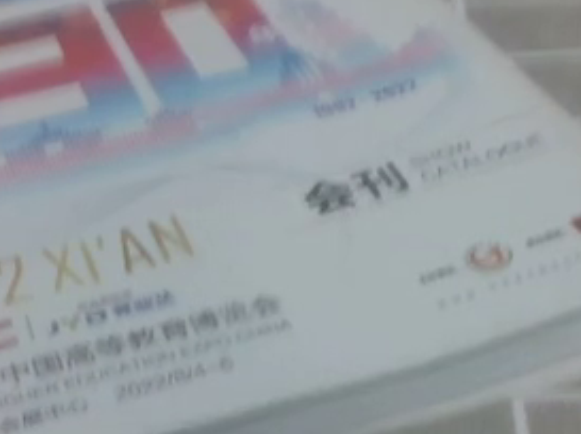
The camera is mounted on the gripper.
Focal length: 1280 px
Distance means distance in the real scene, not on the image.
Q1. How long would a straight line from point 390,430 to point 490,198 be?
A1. 75 millimeters

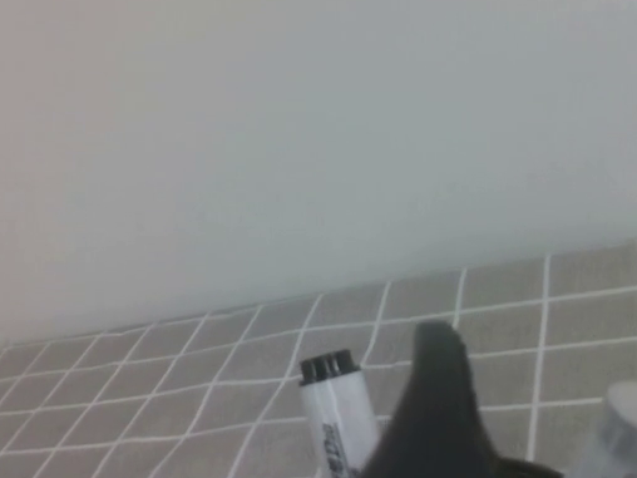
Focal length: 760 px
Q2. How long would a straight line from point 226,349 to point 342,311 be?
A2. 84 millimeters

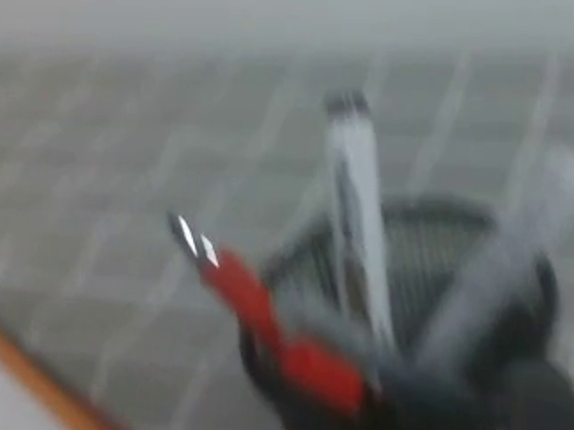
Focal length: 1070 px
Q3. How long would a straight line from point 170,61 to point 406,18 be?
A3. 162 millimeters

